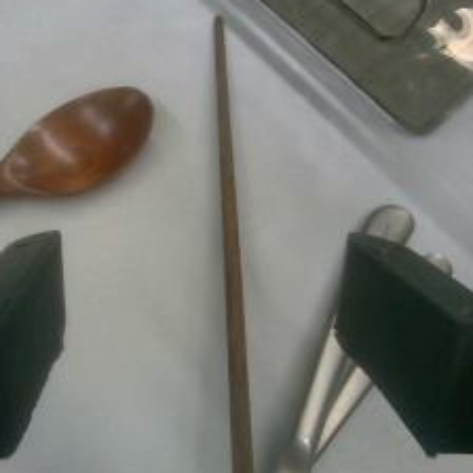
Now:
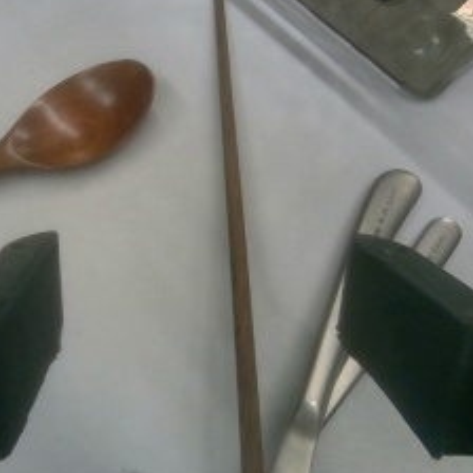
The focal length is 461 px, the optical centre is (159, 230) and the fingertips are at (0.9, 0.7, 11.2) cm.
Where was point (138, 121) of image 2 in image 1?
[136, 149]
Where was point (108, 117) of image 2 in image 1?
[106, 144]
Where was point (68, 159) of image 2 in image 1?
[65, 185]
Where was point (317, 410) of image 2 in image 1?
[310, 445]
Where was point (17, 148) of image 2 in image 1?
[15, 173]
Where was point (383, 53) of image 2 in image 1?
[379, 88]
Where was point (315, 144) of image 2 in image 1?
[311, 176]
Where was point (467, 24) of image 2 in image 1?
[462, 64]
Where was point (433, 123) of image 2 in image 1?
[427, 159]
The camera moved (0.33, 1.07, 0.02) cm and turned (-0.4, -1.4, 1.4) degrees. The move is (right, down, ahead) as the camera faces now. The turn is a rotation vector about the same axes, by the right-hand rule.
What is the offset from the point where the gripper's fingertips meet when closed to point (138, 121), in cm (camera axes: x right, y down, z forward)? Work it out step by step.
Match in image 1: (136, 149)
Lens distortion: small
Corrected for the turn = (136, 149) rotated by (0.4, 1.4, -1.4) degrees = (145, 146)
Shift in y = 146 − 121 = 25 px
Pixels from centre = 146 − 230 = -84 px
Depth = (focal length × move down − pixels from centre × move ahead) ÷ shift = (461 × 1.07 − (-84) × 0.02) ÷ 25 = (493.27 − (-1.68)) ÷ 25 = 494.95 ÷ 25 = 19.8 cm
Right of the camera = (x − centre x) × depth ÷ focal length = (138 − 159) × 19.8 ÷ 461 = -0.9 cm
Down from the camera = (y − centre y) × depth ÷ focal length = (121 − 230) × 19.8 ÷ 461 = -4.7 cm
Offset = (right, down, depth) − fingertips = (-0.9, -4.7, 19.8) − (0.9, 0.7, 11.2) = (-1.8, -5.4, 8.6) cm
Between the fingers? no
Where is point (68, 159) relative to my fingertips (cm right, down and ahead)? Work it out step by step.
Match in image 1: (65, 185)
Lens distortion: small
Corrected for the turn = (65, 185) rotated by (0.4, 1.4, -1.4) degrees = (76, 184)
Shift in y = 184 − 159 = 25 px
Pixels from centre = 184 − 230 = -46 px
Depth = (focal length × move down − pixels from centre × move ahead) ÷ shift = (461 × 1.07 − (-46) × 0.02) ÷ 25 = (493.27 − (-0.92)) ÷ 25 = 494.19 ÷ 25 = 19.8 cm
Right of the camera = (x − centre x) × depth ÷ focal length = (68 − 159) × 19.8 ÷ 461 = -3.9 cm
Down from the camera = (y − centre y) × depth ÷ focal length = (159 − 230) × 19.8 ÷ 461 = -3.0 cm
Offset = (right, down, depth) − fingertips = (-3.9, -3.0, 19.8) − (0.9, 0.7, 11.2) = (-4.8, -3.7, 8.6) cm
Between the fingers? no
